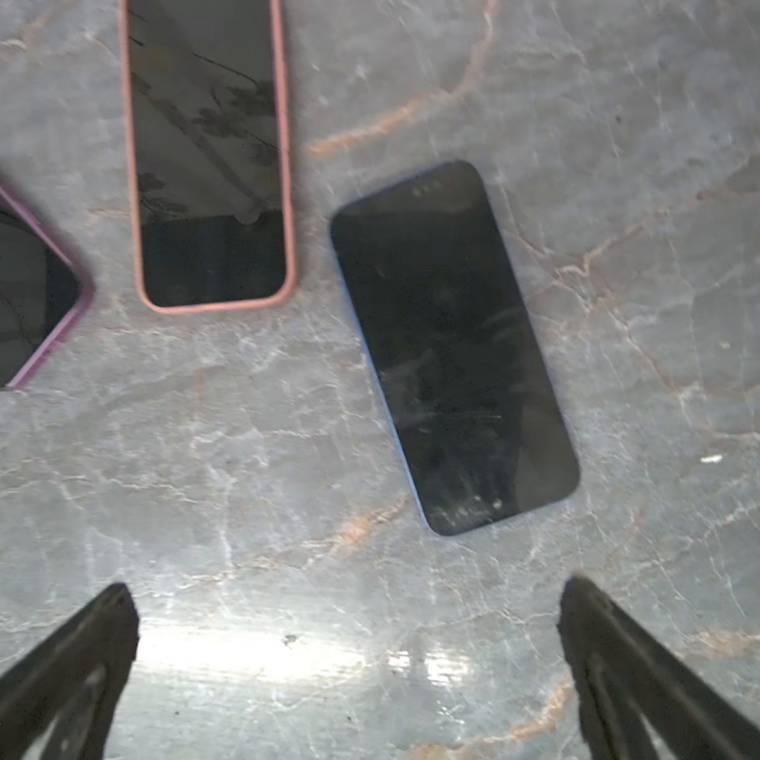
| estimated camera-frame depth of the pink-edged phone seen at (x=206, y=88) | 19.8 centimeters |
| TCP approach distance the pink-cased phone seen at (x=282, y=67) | 16.9 centimeters |
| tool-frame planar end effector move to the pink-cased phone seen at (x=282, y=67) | 2.7 centimeters left and 11.3 centimeters up |
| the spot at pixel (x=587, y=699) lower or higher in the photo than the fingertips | lower |
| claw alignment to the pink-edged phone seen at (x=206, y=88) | 6.2 centimeters left and 10.5 centimeters up |
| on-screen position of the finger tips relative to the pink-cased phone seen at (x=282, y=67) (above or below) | below |
